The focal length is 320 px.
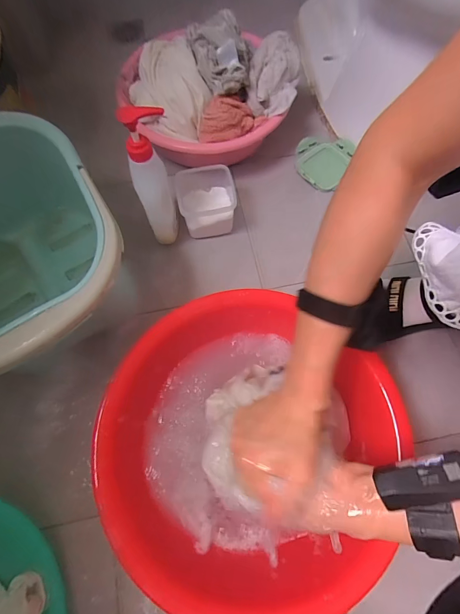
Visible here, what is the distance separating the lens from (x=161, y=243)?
0.613 metres

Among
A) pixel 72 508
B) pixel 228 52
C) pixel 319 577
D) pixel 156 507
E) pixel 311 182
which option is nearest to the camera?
pixel 319 577

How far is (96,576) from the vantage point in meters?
0.441

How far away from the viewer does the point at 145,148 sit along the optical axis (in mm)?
434

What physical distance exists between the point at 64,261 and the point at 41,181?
13.6 centimetres

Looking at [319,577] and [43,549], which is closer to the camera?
[319,577]

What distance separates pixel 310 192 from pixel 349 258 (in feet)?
1.462

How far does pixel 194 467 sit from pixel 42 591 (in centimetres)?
24.5

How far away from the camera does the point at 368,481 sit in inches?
11.85

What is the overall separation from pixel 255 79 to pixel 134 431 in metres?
0.629

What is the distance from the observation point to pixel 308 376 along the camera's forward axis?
306 mm

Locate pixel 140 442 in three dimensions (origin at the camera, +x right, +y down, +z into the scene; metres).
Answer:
(-0.120, 0.180, 0.426)

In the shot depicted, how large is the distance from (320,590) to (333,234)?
372 mm

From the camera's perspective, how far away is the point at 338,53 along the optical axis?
2.468 ft

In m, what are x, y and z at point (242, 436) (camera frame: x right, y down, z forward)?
(0.012, 0.129, 0.319)

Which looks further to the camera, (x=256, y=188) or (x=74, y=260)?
(x=256, y=188)

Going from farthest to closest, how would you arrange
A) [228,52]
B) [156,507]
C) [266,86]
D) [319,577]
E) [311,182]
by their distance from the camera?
[311,182] → [266,86] → [228,52] → [156,507] → [319,577]

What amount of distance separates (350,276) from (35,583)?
54.4 centimetres

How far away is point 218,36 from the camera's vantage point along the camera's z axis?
52.7 centimetres

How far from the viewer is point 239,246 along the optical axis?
0.630 meters

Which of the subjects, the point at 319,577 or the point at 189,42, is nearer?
the point at 319,577

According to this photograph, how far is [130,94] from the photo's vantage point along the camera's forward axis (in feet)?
1.908

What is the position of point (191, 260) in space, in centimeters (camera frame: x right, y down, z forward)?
(-7.6, -9.2, 62.9)
